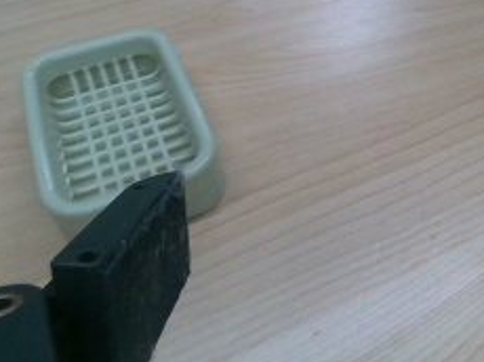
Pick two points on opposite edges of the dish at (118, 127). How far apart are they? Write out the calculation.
True span ≈ 8.4 cm
Opposite edges: (32, 156), (202, 115)
Apparent span = √((202 - 32)² + (156 - 115)²) = 175 px
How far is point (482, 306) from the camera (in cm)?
21.6
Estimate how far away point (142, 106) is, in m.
0.265
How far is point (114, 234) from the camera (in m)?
0.073
